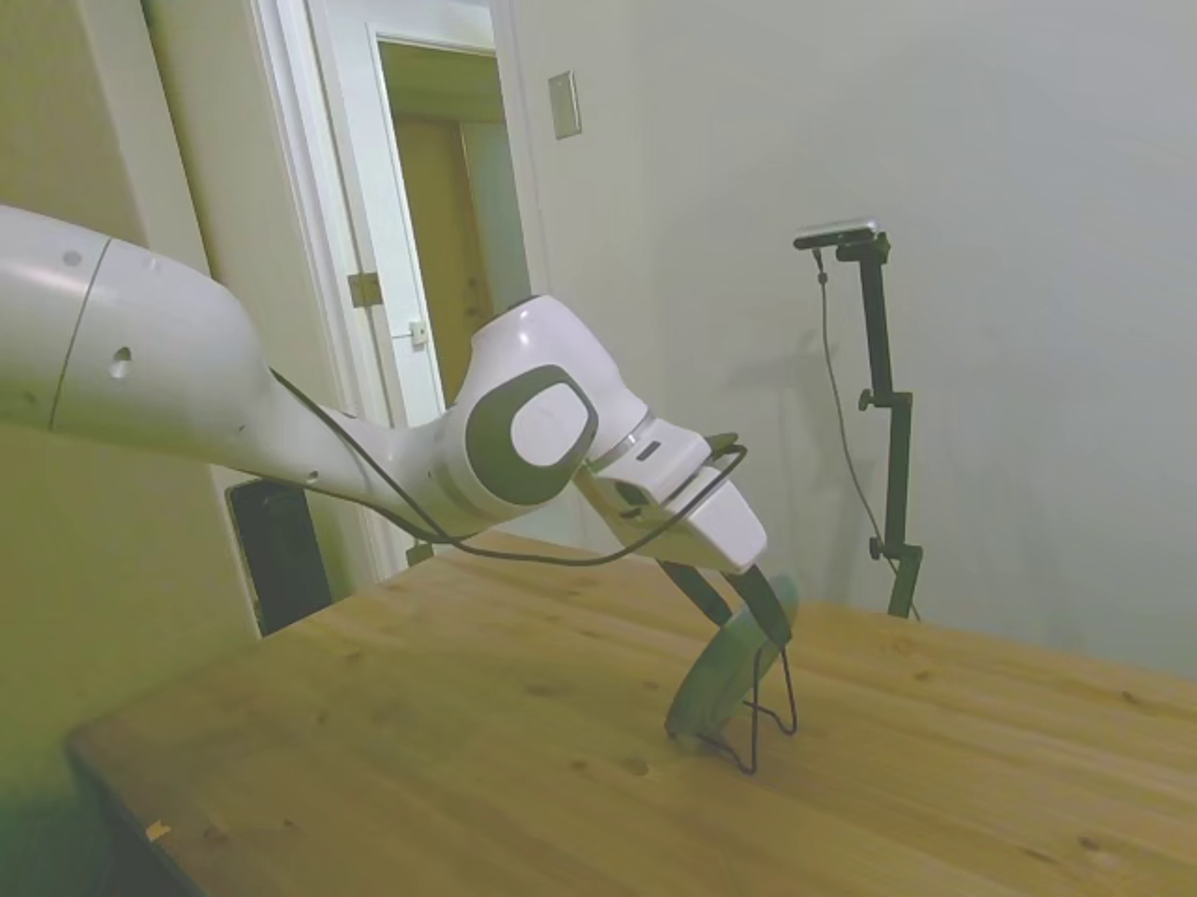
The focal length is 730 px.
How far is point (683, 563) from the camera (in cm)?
67.3
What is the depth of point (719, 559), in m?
0.55
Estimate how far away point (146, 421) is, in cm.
38.3
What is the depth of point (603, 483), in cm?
56.6
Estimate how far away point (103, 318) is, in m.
0.36
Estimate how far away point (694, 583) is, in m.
0.68
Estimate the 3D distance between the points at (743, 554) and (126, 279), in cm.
41.3
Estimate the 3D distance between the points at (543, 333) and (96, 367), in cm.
28.0
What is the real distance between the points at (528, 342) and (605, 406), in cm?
7.6
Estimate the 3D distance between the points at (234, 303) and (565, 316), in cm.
23.3
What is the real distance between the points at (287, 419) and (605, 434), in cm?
22.7
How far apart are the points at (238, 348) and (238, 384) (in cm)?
2.0
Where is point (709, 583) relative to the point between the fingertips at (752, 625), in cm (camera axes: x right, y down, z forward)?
-3.3, -3.1, 3.1
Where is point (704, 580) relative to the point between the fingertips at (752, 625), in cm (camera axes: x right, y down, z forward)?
-3.9, -3.5, 2.9
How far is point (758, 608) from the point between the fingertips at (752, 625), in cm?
6.8
